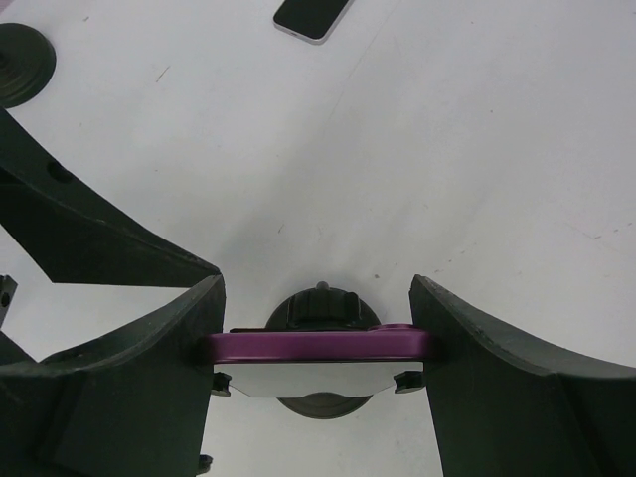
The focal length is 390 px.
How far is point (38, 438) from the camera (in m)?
0.056
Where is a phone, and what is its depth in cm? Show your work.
Pixel: (310, 20)
Opposite edges: (274, 22), (337, 22)
Span in the image = 337 - 274 = 63 px
True span ≈ 7.4 cm
Depth = focal length * true span / span in the image = 390 * 7.4 / 63 = 45.8 cm
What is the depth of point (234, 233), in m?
0.389
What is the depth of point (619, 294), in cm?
35.0
